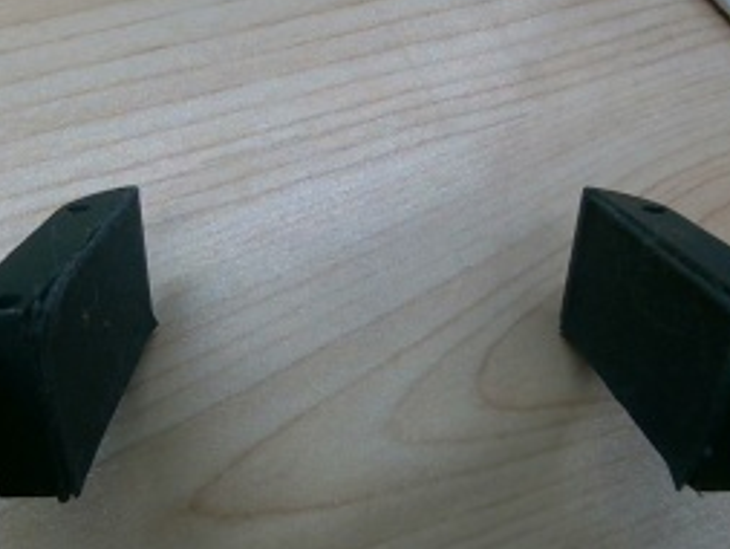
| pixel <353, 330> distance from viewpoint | 104 mm |
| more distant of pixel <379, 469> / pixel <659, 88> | pixel <659, 88> |
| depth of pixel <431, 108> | 123 mm |
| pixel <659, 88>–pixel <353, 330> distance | 82 mm |
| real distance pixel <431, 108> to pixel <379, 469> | 68 mm |
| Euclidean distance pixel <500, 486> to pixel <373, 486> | 19 mm |
